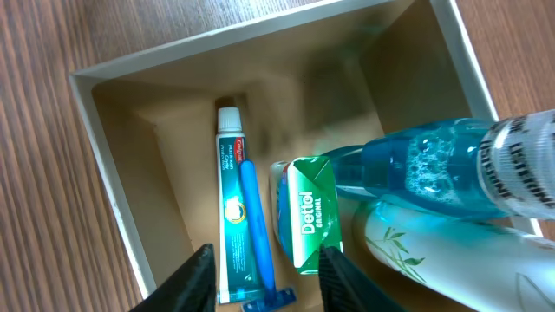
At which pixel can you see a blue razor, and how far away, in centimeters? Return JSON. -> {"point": [256, 230], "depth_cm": 20.7}
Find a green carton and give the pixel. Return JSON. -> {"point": [313, 212]}
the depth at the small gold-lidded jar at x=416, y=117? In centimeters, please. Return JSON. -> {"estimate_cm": null}
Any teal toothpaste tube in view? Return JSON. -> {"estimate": true}
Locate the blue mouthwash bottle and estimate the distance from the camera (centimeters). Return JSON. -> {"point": [424, 169], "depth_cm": 10.0}
